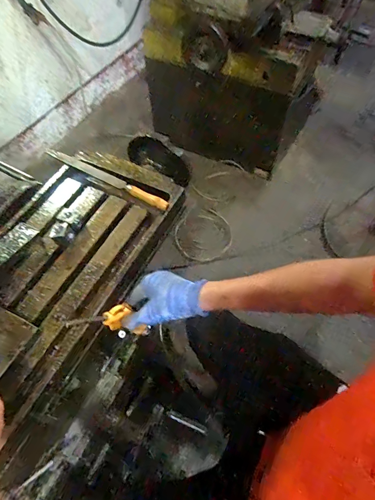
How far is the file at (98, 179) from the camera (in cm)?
61.7
